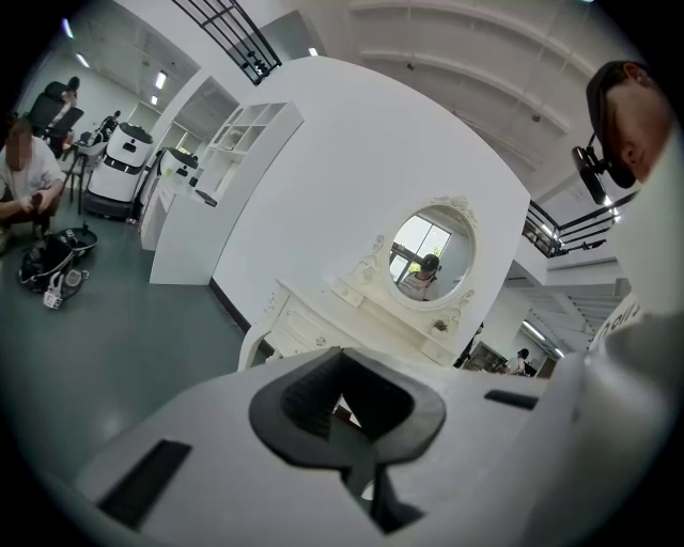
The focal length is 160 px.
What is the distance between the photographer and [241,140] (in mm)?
1074

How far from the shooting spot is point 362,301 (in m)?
0.808

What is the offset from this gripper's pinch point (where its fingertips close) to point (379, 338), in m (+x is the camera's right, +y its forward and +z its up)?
(0.149, 0.504, -0.222)

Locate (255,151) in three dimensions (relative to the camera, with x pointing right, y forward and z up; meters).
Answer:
(-0.703, 1.058, 0.987)

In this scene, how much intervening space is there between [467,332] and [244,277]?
1613mm

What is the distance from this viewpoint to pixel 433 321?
766 millimetres

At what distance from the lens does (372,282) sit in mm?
891

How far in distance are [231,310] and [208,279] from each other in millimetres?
458

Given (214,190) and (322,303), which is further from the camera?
(214,190)

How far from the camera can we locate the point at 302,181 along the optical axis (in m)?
1.108

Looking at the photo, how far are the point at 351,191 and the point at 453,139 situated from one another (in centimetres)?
84.9

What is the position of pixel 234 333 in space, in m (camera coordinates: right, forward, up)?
(-0.841, 1.089, -0.504)

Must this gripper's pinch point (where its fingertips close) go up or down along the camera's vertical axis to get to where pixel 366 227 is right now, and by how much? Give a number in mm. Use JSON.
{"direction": "up", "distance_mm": 312}

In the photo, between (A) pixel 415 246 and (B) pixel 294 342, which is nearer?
(B) pixel 294 342

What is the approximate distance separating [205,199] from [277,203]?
68.3cm

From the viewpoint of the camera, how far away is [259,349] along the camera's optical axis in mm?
1118

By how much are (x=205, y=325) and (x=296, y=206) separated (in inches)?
44.19

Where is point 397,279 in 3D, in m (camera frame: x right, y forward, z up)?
(0.314, 0.876, -0.051)

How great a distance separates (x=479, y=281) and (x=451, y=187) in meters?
0.574

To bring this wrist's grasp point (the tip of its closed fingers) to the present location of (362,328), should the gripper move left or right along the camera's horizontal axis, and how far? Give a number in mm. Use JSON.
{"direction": "right", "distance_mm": 77}

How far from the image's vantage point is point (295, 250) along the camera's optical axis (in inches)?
42.27

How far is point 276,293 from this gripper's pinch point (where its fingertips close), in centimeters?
56.3

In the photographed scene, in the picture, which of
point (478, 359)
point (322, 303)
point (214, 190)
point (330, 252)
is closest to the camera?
point (322, 303)

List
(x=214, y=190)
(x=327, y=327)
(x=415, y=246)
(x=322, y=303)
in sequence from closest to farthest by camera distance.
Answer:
1. (x=327, y=327)
2. (x=322, y=303)
3. (x=415, y=246)
4. (x=214, y=190)

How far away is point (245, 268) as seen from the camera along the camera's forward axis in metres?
1.218

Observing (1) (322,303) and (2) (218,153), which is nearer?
(1) (322,303)

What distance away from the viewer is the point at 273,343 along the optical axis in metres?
1.094
